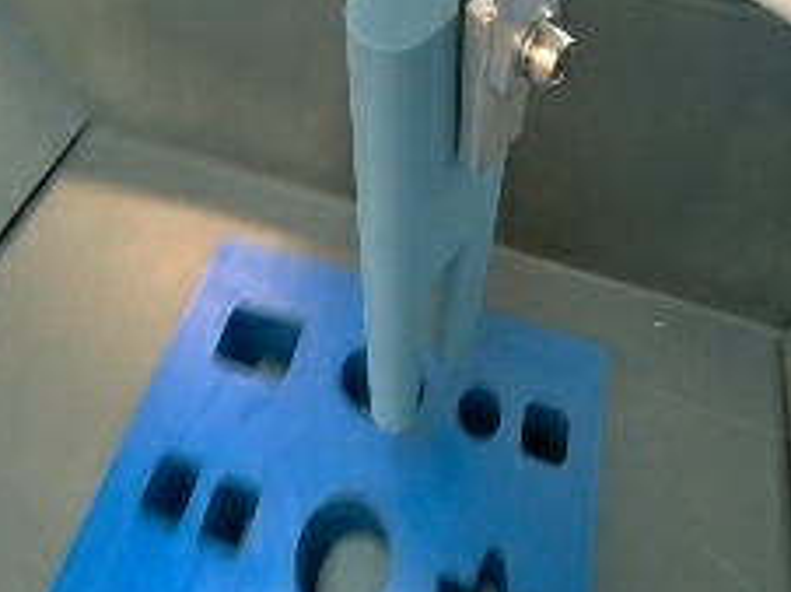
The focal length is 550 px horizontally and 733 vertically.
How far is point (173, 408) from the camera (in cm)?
28.2
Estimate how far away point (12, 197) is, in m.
0.411
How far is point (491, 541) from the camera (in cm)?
24.7
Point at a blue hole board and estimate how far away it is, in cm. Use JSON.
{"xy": [162, 583], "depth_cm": 24.2}
